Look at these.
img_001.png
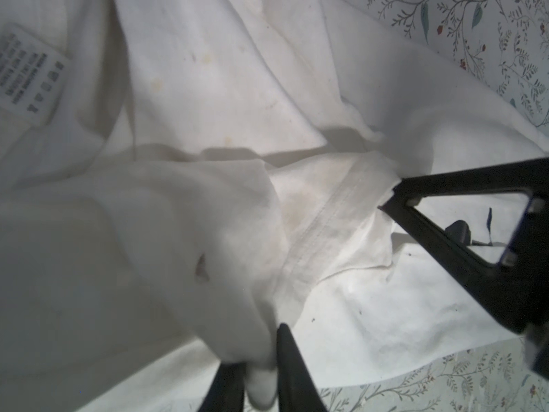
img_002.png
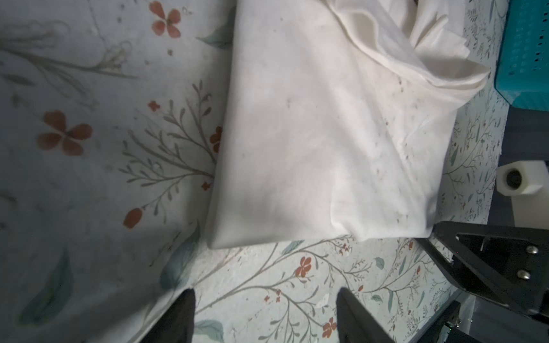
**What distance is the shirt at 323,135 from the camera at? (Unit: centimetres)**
11.7

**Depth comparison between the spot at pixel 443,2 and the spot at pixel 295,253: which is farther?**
spot at pixel 443,2

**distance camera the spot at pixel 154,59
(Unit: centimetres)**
8.5

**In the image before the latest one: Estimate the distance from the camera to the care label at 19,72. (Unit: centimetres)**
8.7

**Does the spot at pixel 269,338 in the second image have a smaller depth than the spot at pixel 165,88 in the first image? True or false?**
false

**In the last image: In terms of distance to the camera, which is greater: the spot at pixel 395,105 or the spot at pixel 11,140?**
spot at pixel 395,105

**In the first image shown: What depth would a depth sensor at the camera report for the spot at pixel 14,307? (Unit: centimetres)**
8.2

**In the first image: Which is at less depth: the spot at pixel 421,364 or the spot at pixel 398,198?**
spot at pixel 398,198

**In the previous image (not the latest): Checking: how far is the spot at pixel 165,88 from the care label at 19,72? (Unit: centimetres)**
6.0

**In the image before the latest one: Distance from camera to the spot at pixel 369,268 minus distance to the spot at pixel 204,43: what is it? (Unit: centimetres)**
6.3

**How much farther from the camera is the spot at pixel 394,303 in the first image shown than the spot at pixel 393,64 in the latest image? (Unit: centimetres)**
5.4

